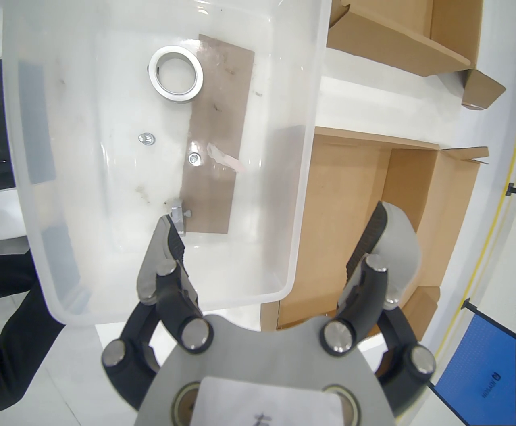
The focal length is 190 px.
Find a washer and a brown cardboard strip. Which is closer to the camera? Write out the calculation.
Washer: at (169, 52), depth ≈ 17.5 cm
Brown cardboard strip: at (217, 117), depth ≈ 21.5 cm
Comparison: 17.5 < 21.5
Answer: washer
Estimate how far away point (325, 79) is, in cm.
24.2
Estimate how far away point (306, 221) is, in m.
0.286
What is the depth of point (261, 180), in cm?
24.9
